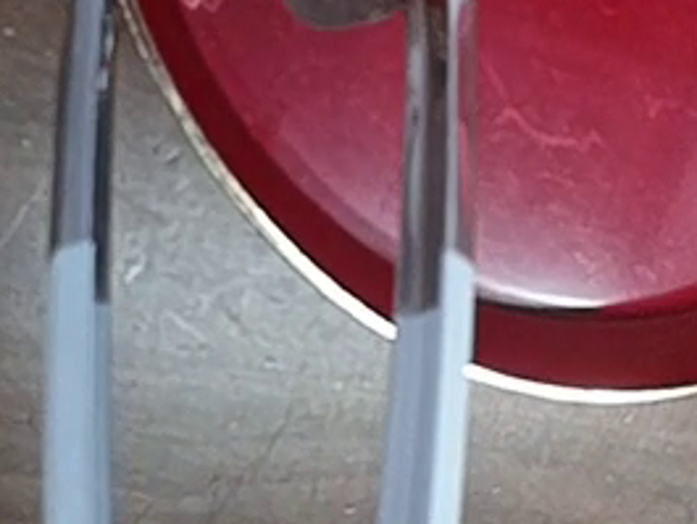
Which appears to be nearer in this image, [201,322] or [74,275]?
[74,275]

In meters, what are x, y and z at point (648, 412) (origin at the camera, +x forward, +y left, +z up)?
(0.274, -0.098, -0.047)

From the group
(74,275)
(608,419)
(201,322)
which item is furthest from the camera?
(608,419)

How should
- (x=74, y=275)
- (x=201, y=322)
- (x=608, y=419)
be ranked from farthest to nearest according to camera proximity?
(x=608, y=419)
(x=201, y=322)
(x=74, y=275)

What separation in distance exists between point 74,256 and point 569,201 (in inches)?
7.01

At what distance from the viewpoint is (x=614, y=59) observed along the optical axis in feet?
0.713

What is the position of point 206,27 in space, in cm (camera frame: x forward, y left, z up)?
(18.6, 3.0, 5.1)

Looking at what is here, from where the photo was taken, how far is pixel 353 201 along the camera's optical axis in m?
0.213

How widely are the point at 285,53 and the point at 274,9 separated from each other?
1.1cm

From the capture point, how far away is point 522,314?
237 mm

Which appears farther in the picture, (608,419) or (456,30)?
(608,419)

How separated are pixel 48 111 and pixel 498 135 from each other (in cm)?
10.8

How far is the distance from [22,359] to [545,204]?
0.140m

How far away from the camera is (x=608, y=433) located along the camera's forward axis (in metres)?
0.273

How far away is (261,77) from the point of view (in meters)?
0.194

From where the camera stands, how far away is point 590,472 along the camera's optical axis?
0.913 ft

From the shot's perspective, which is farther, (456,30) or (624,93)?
(624,93)

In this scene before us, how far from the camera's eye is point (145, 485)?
235 millimetres

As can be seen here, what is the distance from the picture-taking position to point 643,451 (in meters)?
0.281

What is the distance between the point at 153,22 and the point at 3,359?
0.096 metres

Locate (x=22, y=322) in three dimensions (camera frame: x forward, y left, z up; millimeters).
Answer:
(206, 80, -15)

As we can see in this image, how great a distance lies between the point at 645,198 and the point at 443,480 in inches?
7.26

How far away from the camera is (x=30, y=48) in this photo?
7.15 inches
